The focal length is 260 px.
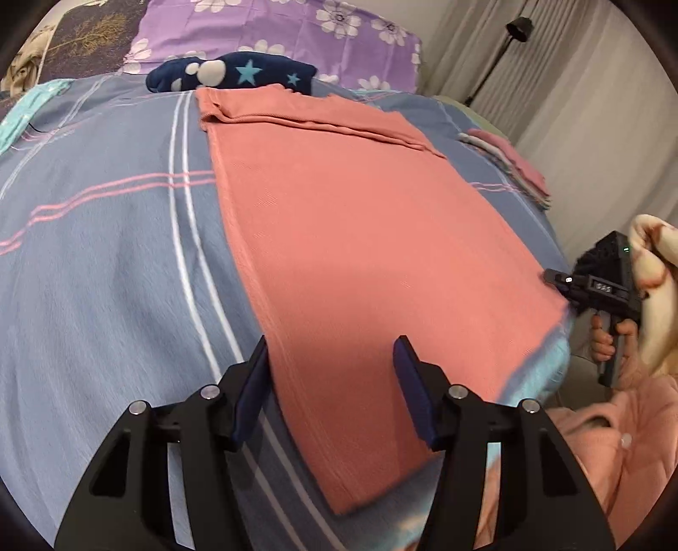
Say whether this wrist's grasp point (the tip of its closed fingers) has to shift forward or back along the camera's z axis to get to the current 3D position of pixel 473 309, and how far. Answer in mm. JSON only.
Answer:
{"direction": "forward", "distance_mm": 30}

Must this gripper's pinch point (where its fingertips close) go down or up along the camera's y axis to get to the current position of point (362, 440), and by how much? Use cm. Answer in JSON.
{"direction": "down", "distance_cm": 3.1}

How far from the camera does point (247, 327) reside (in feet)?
0.366

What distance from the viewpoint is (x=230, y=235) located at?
0.459 feet

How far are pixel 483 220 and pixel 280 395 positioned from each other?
0.308 meters

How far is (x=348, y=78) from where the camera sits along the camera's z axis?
0.975 meters

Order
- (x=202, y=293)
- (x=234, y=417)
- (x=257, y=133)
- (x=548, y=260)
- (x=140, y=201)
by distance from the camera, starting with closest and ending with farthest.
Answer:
(x=234, y=417), (x=202, y=293), (x=140, y=201), (x=257, y=133), (x=548, y=260)

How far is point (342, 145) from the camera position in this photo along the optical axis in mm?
276

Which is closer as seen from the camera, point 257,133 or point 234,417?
point 234,417

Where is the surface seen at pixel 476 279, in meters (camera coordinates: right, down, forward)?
(0.110, 0.004, 0.186)

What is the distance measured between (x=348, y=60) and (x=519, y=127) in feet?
3.050

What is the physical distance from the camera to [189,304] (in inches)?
4.27

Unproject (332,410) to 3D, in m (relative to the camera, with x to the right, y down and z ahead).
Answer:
(-0.002, 0.054, 0.094)

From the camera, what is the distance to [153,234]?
0.125m

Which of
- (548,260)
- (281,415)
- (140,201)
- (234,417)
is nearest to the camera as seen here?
(234,417)

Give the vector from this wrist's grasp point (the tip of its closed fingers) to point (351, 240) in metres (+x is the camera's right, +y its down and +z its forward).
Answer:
(0.009, -0.057, 0.036)

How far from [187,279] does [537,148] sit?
1467 millimetres

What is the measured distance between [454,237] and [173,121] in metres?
0.328

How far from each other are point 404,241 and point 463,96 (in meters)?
1.617

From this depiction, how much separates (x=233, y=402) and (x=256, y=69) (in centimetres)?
54.0

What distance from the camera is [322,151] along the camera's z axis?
0.248m

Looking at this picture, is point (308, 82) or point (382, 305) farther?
point (308, 82)

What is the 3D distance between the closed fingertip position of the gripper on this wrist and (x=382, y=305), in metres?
0.031

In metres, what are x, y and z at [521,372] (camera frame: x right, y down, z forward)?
(0.127, 0.068, 0.139)

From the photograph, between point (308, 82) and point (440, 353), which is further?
point (308, 82)

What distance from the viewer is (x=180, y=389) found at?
0.083 metres

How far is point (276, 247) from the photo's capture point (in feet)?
0.468
